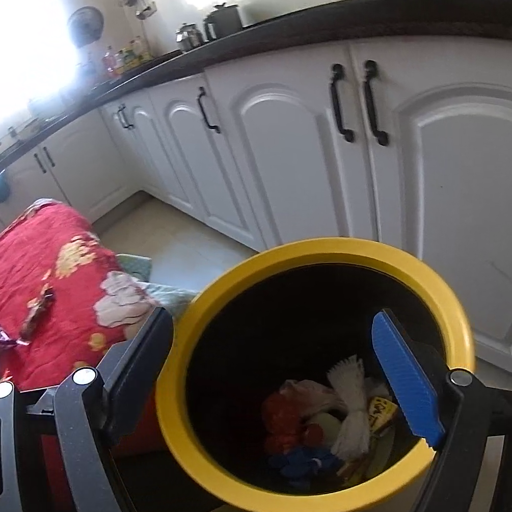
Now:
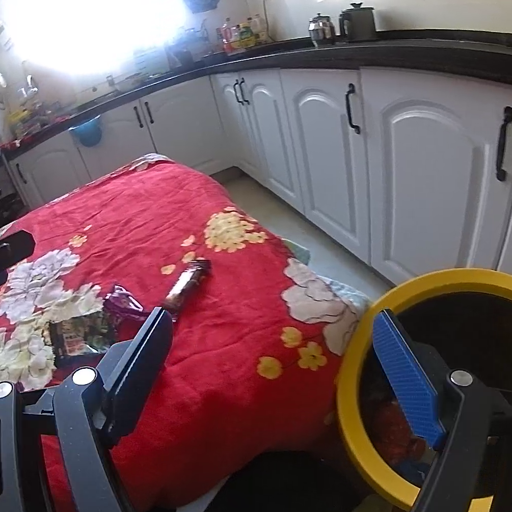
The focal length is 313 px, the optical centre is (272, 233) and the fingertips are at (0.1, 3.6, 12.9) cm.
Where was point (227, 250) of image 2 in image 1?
[66, 275]
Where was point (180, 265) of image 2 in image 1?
[38, 297]
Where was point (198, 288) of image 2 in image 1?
[46, 313]
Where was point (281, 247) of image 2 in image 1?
[107, 263]
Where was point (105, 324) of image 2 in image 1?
out of view
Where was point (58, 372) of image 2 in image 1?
out of view
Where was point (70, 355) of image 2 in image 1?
out of view
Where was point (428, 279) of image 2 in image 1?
[251, 263]
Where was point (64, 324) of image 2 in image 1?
out of view
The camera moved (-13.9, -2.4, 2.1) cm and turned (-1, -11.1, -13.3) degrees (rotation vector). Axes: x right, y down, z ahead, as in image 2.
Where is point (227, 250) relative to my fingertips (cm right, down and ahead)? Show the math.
Same point in image 1: (66, 275)
Lens distortion: too large to triangulate
Depth by eye ~ 33.6 cm
Right of the camera = (x - centre x) * depth / focal length = (227 - 272) * 33.6 / 313 = -4.8 cm
Down from the camera = (y - centre y) * depth / focal length = (250 - 233) * 33.6 / 313 = 1.8 cm
From the fingertips = (right, down, depth) - fingertips = (-4.8, 1.8, 33.6) - (0.1, 3.6, 12.9) = (-4.9, -1.8, 20.7) cm
Between the fingers? no
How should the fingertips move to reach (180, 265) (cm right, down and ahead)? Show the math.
Same point in image 1: (38, 297)
Lens distortion: too large to triangulate
Depth by eye ~ 34.7 cm
Right of the camera ~ -10.7 cm
Down from the camera ~ 3.7 cm
From the fingertips = (right, down, depth) - fingertips = (-10.7, 3.7, 34.7) - (0.1, 3.6, 12.9) = (-10.8, 0.1, 21.8) cm
Between the fingers? no
